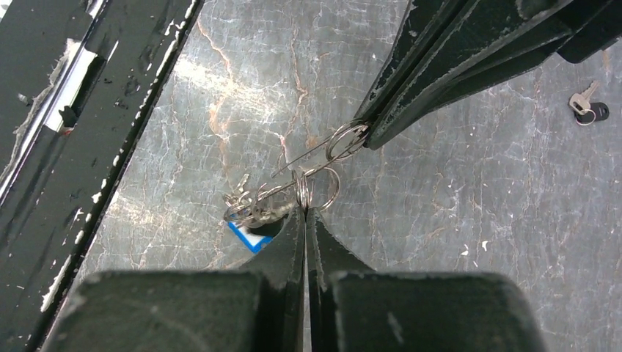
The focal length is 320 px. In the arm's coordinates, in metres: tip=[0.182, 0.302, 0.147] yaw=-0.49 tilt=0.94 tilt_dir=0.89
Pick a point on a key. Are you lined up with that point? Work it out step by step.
Key: at (579, 99)
Spot straight below the gripper: (269, 199)
Error right in the picture ≈ 0.357 m
Error up in the picture ≈ 0.111 m
Picture right, in the arm's axes = (cos(yaw), sin(yaw)) = (cos(-0.49), sin(-0.49)) = (0.882, -0.471)
Picture up, in the arm's axes = (-sin(yaw), cos(yaw)) = (0.471, 0.882)
Move = error right × picture right + error up × picture up = 0.357 × (0.882, -0.471) + 0.111 × (0.471, 0.882) = (0.367, -0.070) m
Target = tip + move = (0.182, 0.302) + (0.367, -0.070) = (0.549, 0.232) m
Distance to move = √(0.367² + (-0.070)²) = 0.374 m
Lined up (within 0.02 m)? 0.374 ≥ 0.02, so no
